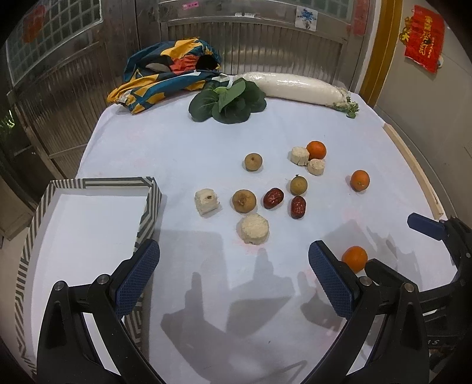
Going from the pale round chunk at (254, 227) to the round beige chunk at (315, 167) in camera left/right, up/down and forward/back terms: 3.9 inches right, 2.9 inches up and 2.4 inches forward.
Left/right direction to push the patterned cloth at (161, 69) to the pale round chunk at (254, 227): right.
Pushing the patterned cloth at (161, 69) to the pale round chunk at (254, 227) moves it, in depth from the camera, closer
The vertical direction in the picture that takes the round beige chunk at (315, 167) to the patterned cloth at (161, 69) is up.
